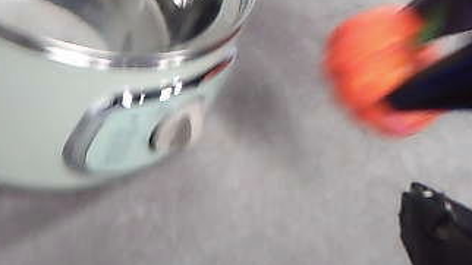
Must the end effector translate rightward to align with the pot at pixel (x=16, y=30)?
A) No
B) Yes

A

How much further along its pointing direction must the tool tip go to reach the level of the pot at pixel (x=16, y=30)?
A) 18.3 cm
B) 52.6 cm
C) 31.1 cm

A

